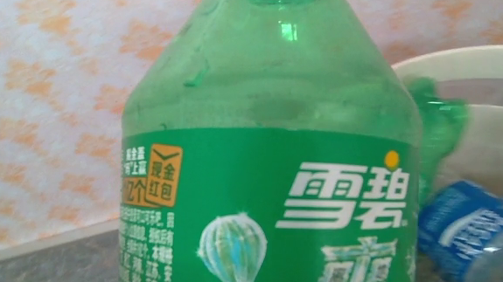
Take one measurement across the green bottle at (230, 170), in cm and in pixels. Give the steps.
True size ≈ 5.8 cm
Edge pixels: (121, 169), (417, 172)
Size in the image = √((417 − 121)² + (172 − 169)²) = 296 px
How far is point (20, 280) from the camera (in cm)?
57.9
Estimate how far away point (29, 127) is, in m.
0.441
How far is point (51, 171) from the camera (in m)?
0.511
